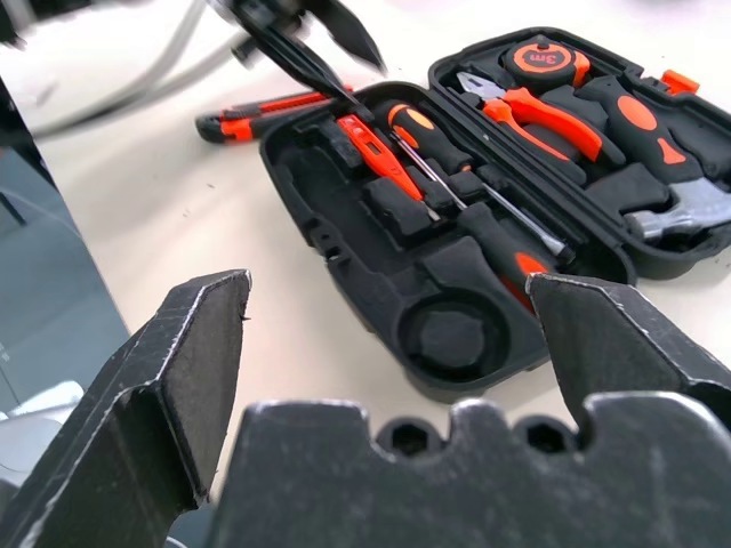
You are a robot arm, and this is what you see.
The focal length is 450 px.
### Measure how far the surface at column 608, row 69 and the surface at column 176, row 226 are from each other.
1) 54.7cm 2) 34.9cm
2

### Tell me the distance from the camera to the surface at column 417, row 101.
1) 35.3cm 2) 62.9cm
1

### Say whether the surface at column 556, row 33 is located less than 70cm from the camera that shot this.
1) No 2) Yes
2

